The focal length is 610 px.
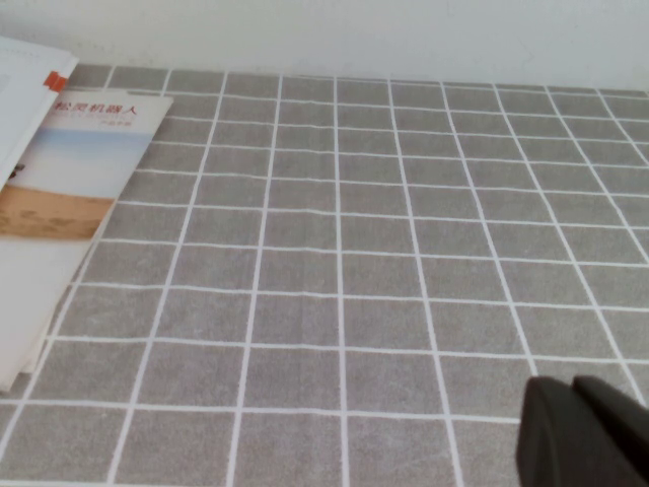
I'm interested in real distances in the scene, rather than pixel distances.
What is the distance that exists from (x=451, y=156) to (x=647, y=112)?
215 millimetres

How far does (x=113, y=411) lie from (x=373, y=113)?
334 mm

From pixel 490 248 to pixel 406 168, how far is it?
9.9 centimetres

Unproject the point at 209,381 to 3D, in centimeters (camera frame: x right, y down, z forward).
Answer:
(-5.4, 6.0, 29.6)

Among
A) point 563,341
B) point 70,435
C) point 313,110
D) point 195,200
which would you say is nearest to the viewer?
point 70,435

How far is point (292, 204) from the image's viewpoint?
0.411 metres

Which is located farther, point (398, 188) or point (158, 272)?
point (398, 188)

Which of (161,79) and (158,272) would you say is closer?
(158,272)

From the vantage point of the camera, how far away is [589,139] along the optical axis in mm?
509

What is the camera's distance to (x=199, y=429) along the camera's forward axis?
276mm

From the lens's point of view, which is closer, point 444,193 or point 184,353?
point 184,353

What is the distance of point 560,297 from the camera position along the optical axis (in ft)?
1.180

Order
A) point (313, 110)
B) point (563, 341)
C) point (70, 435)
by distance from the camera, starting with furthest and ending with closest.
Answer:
1. point (313, 110)
2. point (563, 341)
3. point (70, 435)

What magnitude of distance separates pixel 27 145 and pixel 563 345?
14.76 inches

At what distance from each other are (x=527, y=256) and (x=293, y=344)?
0.166 m

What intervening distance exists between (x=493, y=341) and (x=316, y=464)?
12.1 cm

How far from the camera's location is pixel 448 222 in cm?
40.7

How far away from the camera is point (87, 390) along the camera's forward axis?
11.35 inches

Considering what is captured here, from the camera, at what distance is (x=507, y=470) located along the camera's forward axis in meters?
0.272

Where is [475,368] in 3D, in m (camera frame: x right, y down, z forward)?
(0.078, 0.057, 0.315)

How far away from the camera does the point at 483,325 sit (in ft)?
1.109

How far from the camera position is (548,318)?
347 mm

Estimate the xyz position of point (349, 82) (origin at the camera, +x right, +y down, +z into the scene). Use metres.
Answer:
(0.024, -0.158, 0.558)
